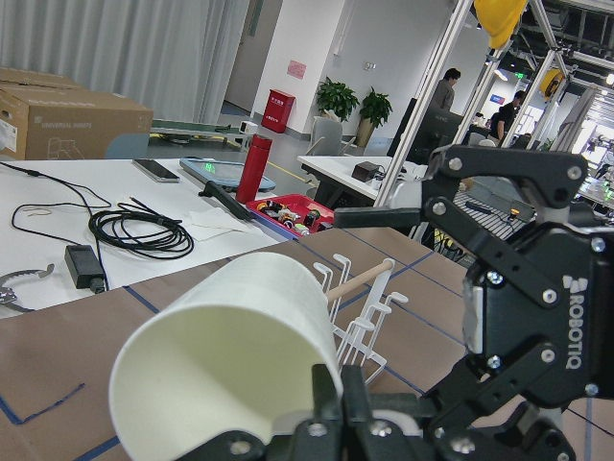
How far should the end effector advance along its axis to be level with the white cup located at (221, 364)? Give it in cm.
Answer: Estimated 3.5 cm.
Is the white cup located at (221, 364) positioned to the left or right of the gripper in this frame?
Answer: Left, no doubt.
